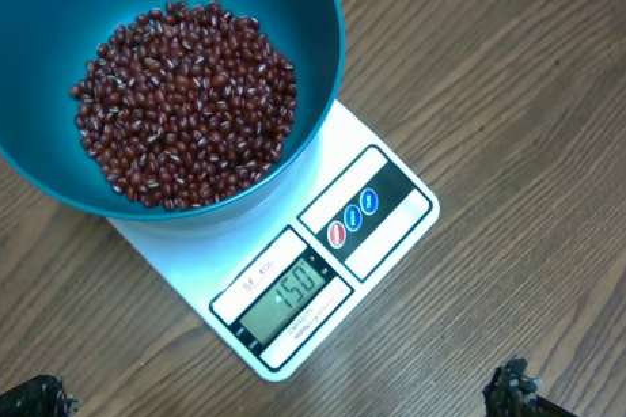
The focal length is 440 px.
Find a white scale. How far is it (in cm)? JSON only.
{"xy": [272, 262], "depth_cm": 25.8}
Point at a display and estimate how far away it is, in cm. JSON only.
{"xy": [299, 283], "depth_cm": 25.9}
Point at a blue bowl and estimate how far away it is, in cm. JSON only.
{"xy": [33, 38], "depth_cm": 22.5}
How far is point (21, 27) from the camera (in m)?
0.217
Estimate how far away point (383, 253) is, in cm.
26.6
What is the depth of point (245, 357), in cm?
25.2
